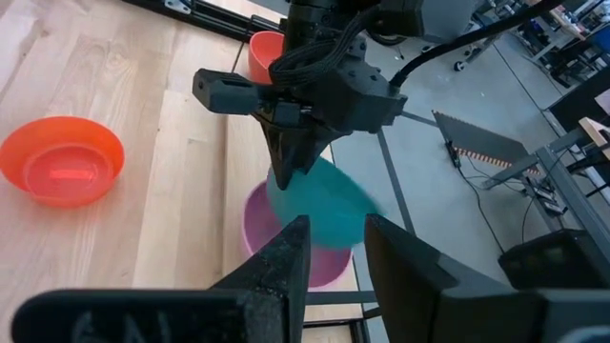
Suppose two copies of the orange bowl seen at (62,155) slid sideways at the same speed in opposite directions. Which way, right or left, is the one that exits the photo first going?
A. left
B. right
A
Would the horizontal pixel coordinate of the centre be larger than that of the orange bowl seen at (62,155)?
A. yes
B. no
A
